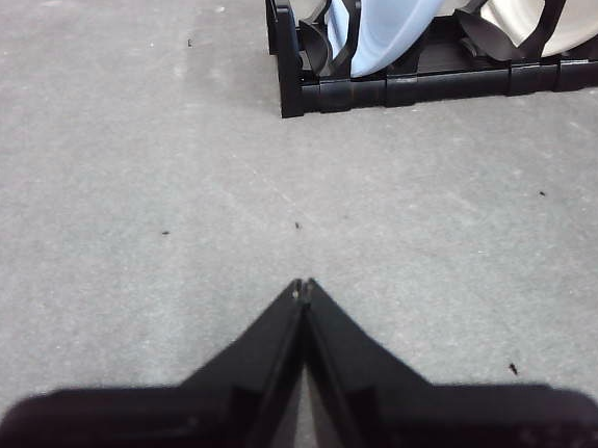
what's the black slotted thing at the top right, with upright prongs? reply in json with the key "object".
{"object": "dish rack"}
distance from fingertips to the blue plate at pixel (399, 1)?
11.3 inches
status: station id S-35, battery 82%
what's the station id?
it's S-35
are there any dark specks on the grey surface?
yes, a few
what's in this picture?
a grey speckled surface with a black rack holding plates and dark utensils at the top, and black gripper fingers at the bottom.
